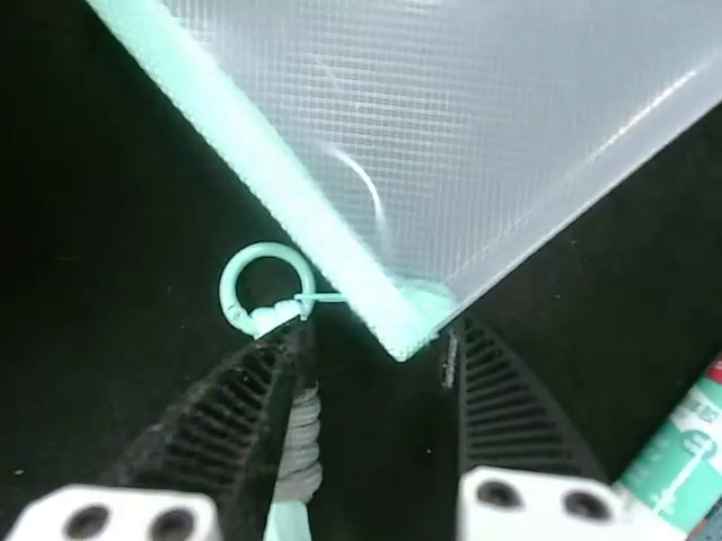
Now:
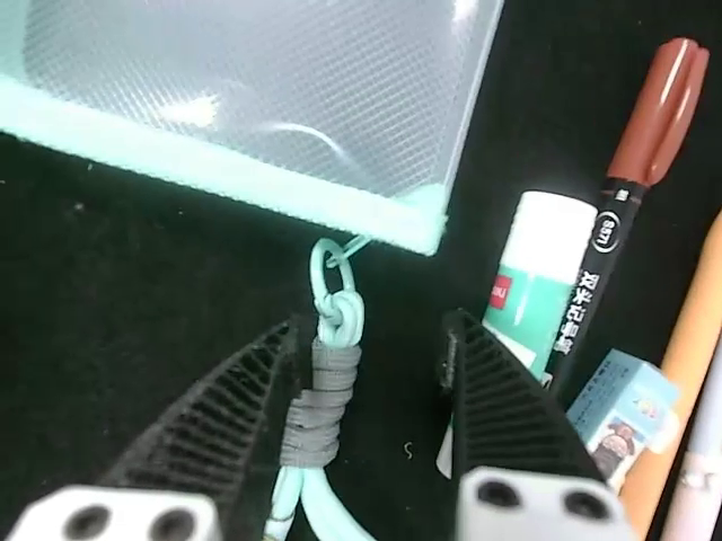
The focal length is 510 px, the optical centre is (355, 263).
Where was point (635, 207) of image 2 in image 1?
out of view
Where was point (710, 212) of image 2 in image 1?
out of view
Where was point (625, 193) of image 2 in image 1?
out of view
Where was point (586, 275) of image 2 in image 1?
out of view
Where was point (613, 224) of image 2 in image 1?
out of view
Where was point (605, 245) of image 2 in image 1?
out of view
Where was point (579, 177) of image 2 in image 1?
out of view
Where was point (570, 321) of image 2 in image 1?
out of view
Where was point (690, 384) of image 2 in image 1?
out of view
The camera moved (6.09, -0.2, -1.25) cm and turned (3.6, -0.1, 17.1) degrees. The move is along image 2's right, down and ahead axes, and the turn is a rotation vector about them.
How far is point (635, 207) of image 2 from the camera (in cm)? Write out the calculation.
In image 1: out of view, so can't triangulate
Estimated depth ≈ 14.4 cm
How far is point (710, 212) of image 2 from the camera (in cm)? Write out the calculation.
In image 1: out of view, so can't triangulate
Estimated depth ≈ 15.7 cm
